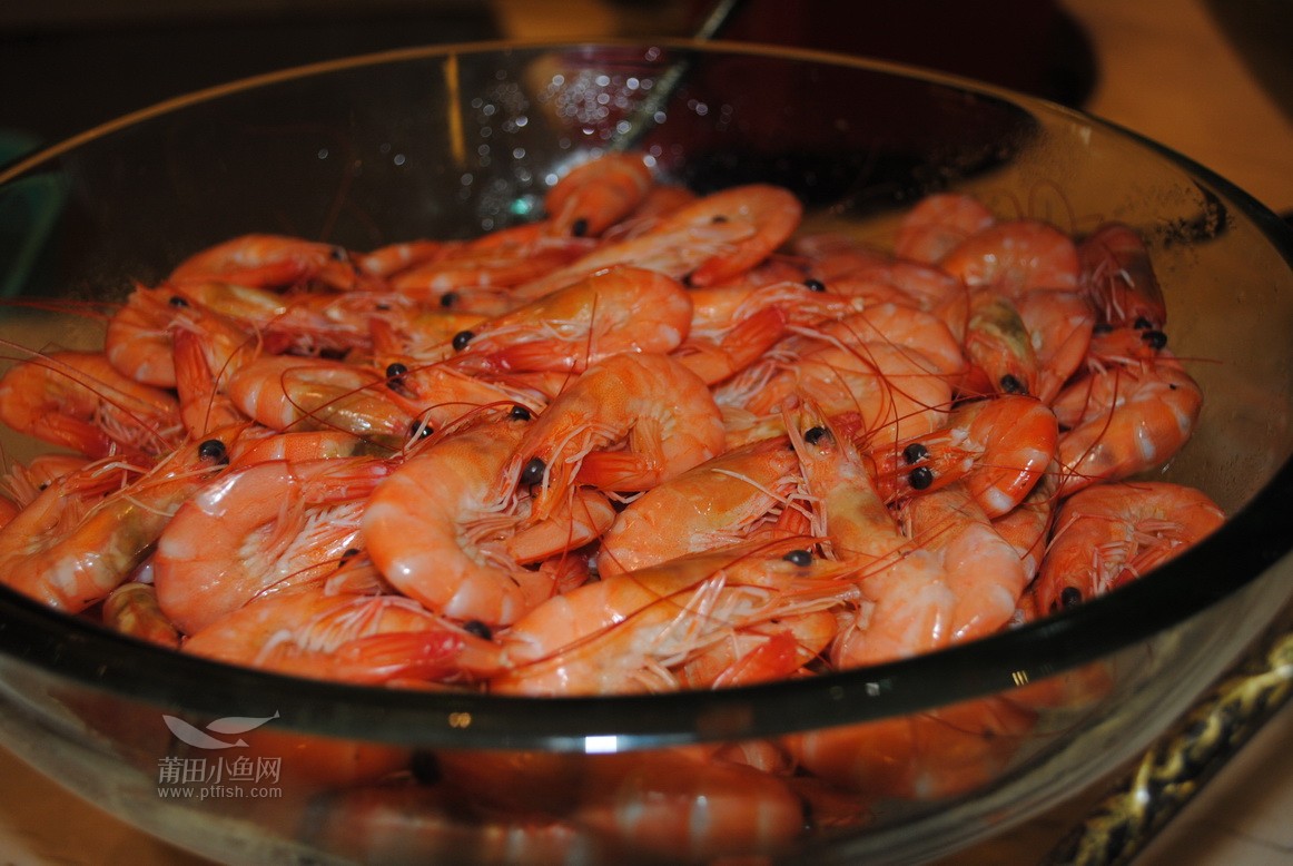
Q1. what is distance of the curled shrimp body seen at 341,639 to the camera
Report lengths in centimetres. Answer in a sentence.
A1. The camera is 34 centimetres from the curled shrimp body seen at 341,639.

